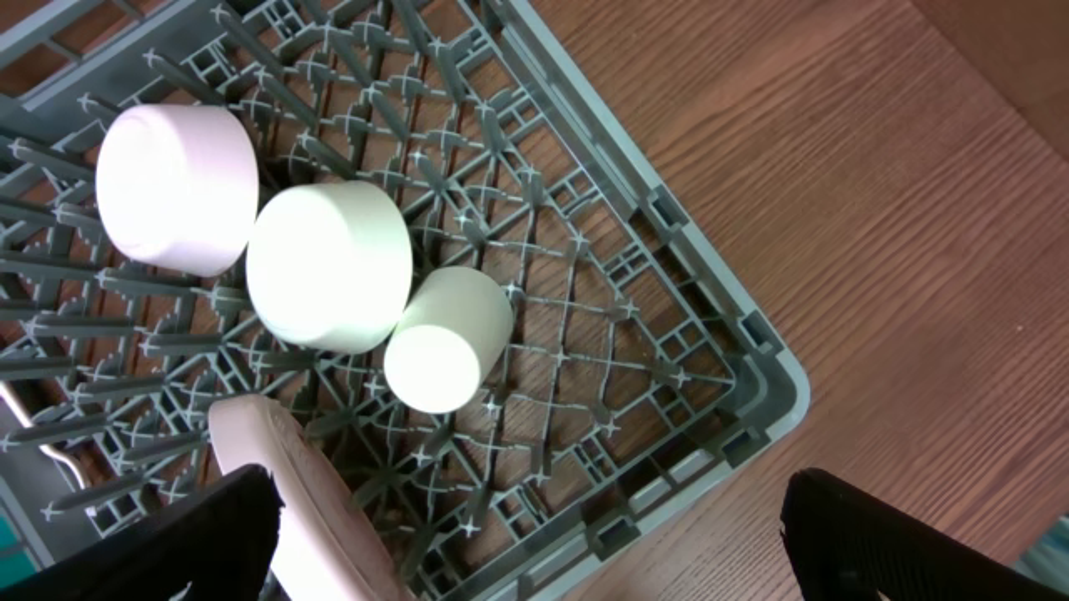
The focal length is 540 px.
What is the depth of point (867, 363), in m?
0.420
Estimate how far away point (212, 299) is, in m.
0.403
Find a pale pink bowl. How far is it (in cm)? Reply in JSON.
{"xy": [176, 164], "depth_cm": 32.4}
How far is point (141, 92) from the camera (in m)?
0.422
